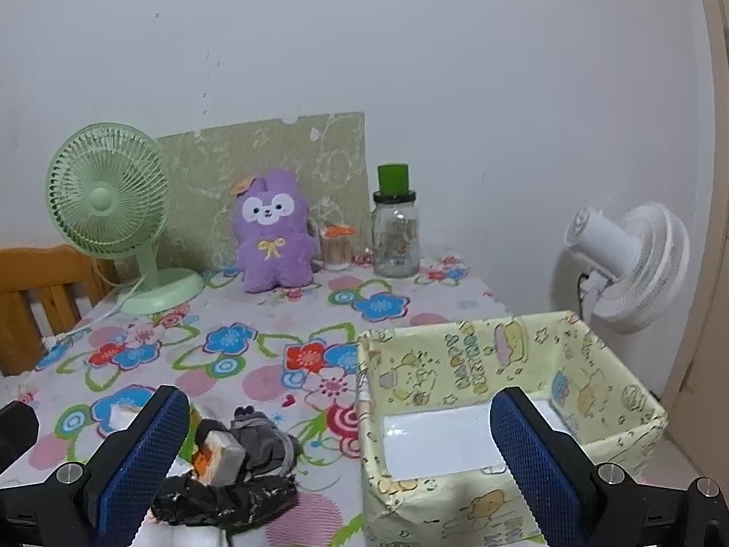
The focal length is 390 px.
Q: is the purple plush toy located at <269, 217> thinner than 30cm across
Return a boolean.
A: true
Q: Of the purple plush toy located at <269, 217> and the green fan located at <110, 174>, which one is farther from the camera?
A: the purple plush toy
